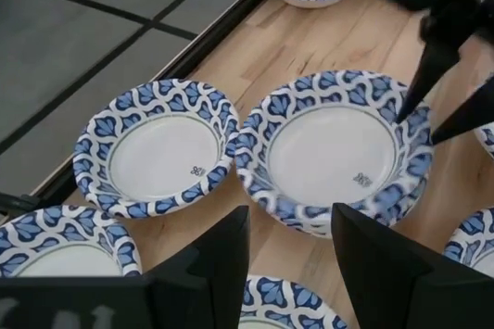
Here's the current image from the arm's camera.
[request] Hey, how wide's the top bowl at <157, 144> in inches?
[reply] I'd estimate 7.2 in.
